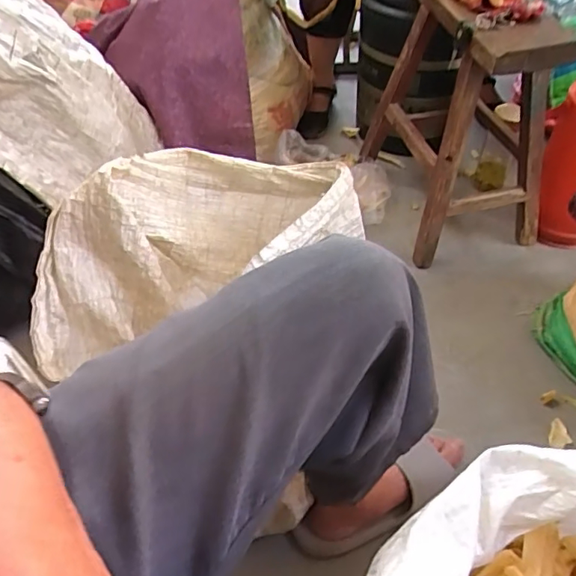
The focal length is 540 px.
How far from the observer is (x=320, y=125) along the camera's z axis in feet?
4.766

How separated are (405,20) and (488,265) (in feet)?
1.782

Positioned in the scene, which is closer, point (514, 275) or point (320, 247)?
point (320, 247)

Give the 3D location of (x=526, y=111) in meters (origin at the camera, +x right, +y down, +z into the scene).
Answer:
(0.427, -0.317, 0.951)

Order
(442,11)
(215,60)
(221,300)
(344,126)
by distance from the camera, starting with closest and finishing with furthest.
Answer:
(221,300) < (442,11) < (215,60) < (344,126)

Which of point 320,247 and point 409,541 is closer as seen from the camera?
point 409,541

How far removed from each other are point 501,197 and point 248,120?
0.546 metres

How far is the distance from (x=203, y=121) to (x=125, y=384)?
3.031ft

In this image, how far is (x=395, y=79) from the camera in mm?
1133

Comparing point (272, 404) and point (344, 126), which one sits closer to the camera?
point (272, 404)

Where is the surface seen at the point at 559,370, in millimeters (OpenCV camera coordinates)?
(448, 136, 886)

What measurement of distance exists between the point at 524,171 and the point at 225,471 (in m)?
0.894

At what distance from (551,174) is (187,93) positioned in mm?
758

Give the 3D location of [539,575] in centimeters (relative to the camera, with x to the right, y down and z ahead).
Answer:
(18.4, 21.0, 39.6)

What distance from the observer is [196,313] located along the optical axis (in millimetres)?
379

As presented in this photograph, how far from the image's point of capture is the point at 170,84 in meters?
1.097

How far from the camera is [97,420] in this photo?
0.346 m

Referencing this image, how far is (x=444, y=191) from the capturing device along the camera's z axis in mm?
975

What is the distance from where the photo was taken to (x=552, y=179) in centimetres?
106.3

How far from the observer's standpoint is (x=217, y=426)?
1.130 feet

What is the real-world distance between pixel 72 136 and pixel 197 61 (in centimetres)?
33.2

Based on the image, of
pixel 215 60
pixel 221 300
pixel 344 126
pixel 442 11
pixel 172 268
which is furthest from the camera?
pixel 344 126

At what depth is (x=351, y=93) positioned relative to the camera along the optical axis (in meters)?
1.638
